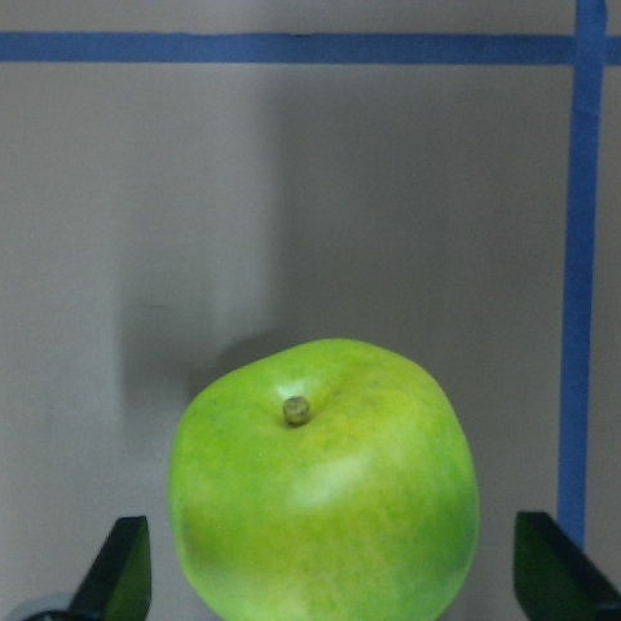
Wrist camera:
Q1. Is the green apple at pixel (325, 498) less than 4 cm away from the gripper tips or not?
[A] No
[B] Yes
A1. B

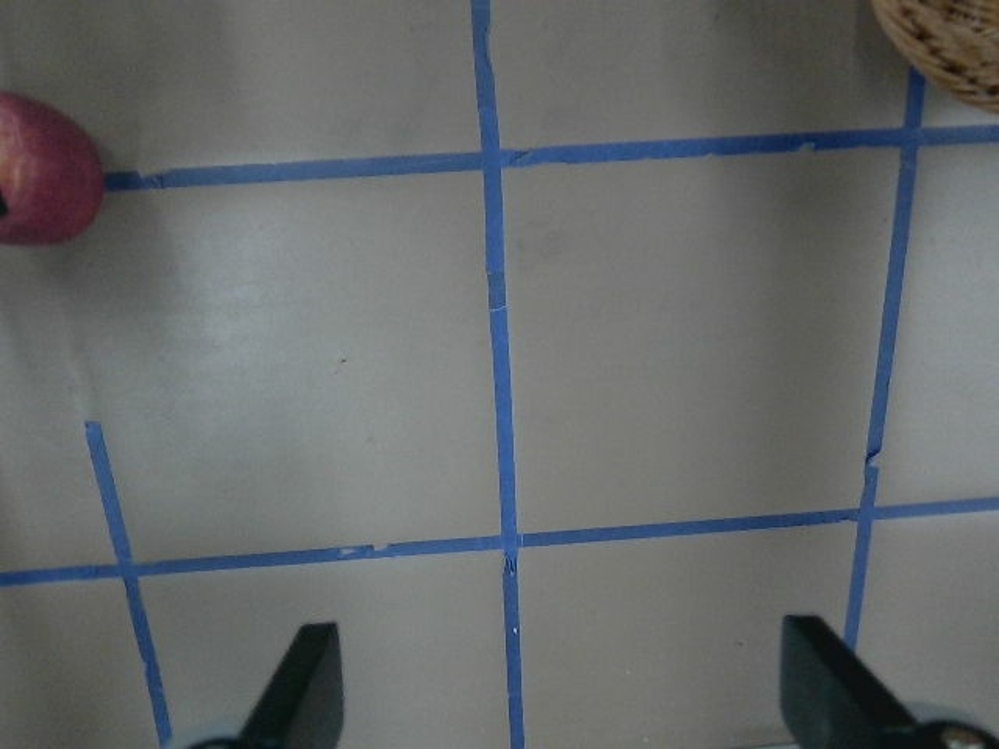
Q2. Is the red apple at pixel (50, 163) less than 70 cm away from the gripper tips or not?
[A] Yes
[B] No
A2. A

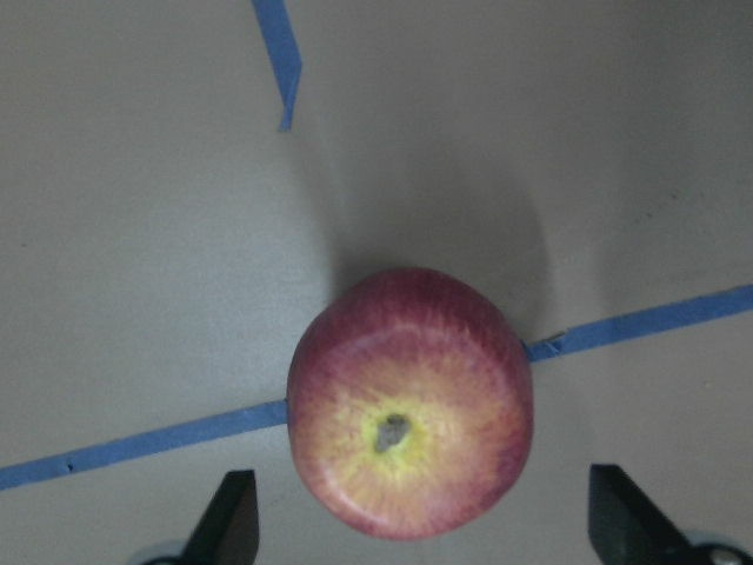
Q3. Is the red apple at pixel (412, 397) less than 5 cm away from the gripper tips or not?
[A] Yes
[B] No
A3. A

